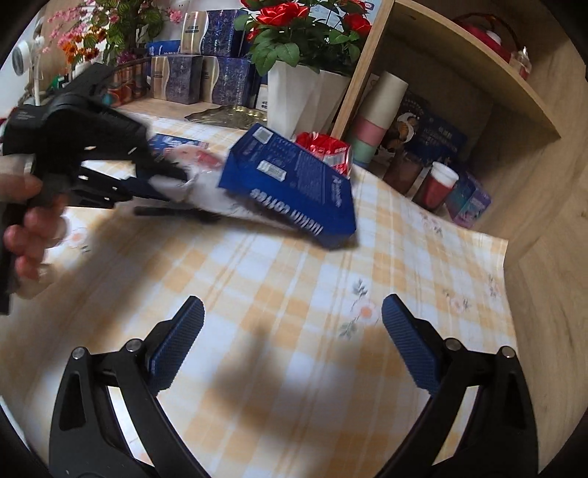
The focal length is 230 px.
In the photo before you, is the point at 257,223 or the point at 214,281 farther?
the point at 257,223

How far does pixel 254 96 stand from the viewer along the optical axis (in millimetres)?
604

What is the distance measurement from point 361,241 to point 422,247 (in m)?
0.122

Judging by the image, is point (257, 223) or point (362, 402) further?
point (257, 223)

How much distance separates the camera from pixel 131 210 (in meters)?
0.213

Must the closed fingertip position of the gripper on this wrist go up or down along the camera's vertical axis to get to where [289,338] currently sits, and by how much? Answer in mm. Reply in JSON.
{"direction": "down", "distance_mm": 48}

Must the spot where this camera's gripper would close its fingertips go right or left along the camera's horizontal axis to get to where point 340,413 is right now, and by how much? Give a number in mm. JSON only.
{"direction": "right", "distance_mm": 35}

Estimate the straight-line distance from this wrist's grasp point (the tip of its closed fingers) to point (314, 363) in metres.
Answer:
0.076

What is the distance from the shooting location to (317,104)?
14.58 inches

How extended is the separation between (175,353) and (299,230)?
0.205 meters

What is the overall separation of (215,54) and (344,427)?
0.826 m

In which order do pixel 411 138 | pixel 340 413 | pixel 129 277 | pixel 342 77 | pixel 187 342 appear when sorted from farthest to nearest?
pixel 411 138, pixel 342 77, pixel 129 277, pixel 340 413, pixel 187 342

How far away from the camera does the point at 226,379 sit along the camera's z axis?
0.137m

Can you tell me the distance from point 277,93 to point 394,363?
0.454m

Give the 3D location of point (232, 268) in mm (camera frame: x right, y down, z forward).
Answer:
(-58, 30, 206)

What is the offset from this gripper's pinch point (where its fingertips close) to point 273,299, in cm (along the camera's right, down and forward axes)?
(-1.9, 1.9, 6.6)

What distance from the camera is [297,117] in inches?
15.39

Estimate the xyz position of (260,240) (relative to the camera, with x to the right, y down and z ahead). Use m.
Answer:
(-0.036, 0.005, 0.238)

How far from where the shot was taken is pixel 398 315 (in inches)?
3.69

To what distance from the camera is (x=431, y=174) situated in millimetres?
398

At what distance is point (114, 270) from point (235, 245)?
0.128 metres

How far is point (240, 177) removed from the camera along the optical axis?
7.64 inches

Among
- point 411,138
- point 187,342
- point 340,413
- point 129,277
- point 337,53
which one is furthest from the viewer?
point 411,138

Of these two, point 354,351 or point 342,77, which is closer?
point 354,351

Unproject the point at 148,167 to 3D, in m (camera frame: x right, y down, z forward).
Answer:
(-0.125, -0.059, 0.159)

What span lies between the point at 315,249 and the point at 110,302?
0.216 meters

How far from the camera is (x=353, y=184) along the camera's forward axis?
374 millimetres
